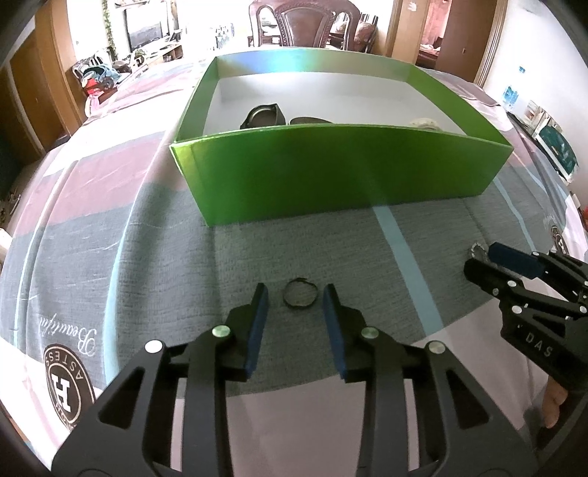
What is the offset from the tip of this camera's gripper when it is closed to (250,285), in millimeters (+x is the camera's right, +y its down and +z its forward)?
(-26, -4, 0)

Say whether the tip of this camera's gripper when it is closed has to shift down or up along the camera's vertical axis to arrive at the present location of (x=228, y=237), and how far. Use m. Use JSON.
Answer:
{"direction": "up", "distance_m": 0.031}

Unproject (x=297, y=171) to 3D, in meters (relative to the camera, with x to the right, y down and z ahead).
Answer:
(0.002, -0.034, 0.122)

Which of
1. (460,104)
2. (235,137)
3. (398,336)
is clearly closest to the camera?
(235,137)

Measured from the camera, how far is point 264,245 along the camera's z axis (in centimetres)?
14.6

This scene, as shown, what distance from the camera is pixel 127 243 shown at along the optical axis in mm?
125

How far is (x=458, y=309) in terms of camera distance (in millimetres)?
122

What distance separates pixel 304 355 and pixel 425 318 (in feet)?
0.265

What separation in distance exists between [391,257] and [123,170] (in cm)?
26.9

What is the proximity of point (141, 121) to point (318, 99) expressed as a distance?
10.11 inches

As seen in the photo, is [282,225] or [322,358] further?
[282,225]

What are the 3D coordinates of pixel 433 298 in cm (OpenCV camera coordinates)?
(9.4, 4.4, 12.8)

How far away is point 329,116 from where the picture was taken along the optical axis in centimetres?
23.3

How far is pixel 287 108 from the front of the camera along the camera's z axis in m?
0.240

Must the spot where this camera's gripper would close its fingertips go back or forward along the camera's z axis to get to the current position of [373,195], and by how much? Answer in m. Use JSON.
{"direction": "forward", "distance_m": 0.022}

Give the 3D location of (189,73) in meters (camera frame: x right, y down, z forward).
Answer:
(-0.227, -0.344, 0.357)

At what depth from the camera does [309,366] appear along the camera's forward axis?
10.7 centimetres

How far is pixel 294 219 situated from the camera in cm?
15.8

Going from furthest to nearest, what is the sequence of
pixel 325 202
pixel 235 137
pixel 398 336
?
pixel 325 202 > pixel 398 336 > pixel 235 137

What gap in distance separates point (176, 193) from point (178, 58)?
487.4 centimetres

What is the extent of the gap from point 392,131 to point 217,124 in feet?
0.586

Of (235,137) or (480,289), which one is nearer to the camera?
(235,137)

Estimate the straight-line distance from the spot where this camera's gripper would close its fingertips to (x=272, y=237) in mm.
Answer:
39

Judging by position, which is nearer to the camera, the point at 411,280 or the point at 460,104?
the point at 411,280

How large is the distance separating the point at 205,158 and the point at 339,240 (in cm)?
9.8

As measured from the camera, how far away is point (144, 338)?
0.345 feet

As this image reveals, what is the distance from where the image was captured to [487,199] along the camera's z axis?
185 mm
